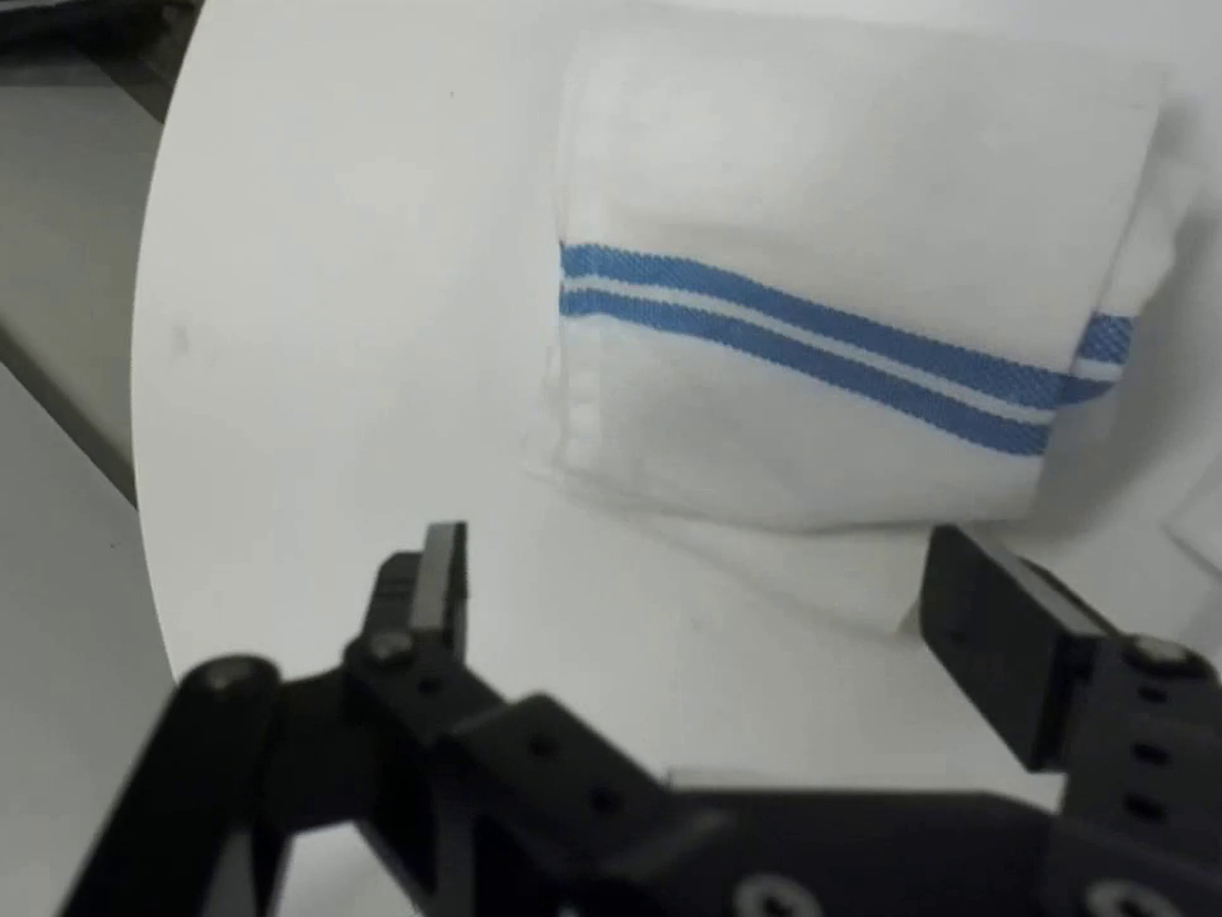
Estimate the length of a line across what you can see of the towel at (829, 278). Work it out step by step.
Physical size ≈ 15.5 cm
Endpoints: (563, 256), (1141, 304)
Apparent size = √((1141 − 563)² + (304 − 256)²) = 580 px
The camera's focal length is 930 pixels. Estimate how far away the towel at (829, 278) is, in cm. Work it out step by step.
Depth = focal length × physical size ÷ apparent size = 930 × 15.5 ÷ 580 = 24.9 cm
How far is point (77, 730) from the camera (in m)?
0.716
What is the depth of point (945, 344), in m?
0.222
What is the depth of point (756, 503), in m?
0.292
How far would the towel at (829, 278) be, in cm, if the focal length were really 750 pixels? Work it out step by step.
Depth = focal length × physical size ÷ apparent size = 750 × 15.5 ÷ 580 = 20.0 cm
